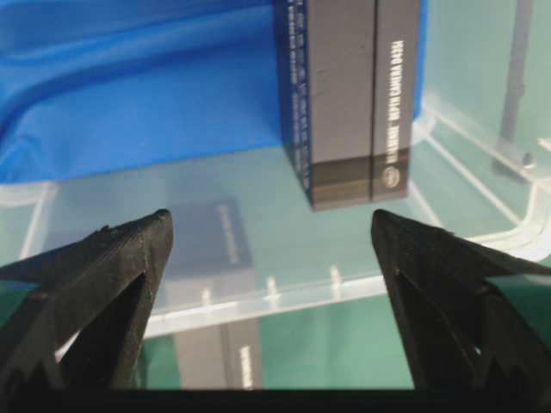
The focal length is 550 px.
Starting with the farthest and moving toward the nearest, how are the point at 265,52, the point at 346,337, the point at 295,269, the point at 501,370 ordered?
1. the point at 346,337
2. the point at 265,52
3. the point at 295,269
4. the point at 501,370

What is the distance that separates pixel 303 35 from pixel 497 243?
0.456 ft

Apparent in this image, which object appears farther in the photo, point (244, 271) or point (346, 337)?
point (346, 337)

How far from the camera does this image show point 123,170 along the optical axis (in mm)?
356

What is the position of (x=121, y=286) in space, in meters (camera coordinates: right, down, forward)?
(-0.034, 0.019, 0.127)

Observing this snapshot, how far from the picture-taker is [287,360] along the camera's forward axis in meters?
0.493

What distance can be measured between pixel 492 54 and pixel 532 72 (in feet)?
0.133

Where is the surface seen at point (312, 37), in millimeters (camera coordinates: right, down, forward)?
(20, -73, 242)

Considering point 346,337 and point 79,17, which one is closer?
point 79,17

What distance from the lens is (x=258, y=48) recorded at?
0.333m

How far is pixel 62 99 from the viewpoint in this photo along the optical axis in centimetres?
32.7

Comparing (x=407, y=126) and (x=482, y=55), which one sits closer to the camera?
(x=407, y=126)

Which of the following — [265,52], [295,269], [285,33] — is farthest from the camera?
[265,52]

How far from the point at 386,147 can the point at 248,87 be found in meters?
0.107

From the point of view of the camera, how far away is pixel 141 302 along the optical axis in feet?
0.465

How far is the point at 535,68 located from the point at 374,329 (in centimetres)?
29.3

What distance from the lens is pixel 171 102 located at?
0.337m

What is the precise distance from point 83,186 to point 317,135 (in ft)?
0.574

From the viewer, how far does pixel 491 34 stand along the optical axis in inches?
11.98

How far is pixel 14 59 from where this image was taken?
0.314 m

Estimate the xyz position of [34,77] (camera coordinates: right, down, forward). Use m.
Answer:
(-0.136, -0.073, 0.320)

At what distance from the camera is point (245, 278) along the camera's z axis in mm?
259

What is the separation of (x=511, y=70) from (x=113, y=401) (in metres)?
0.275
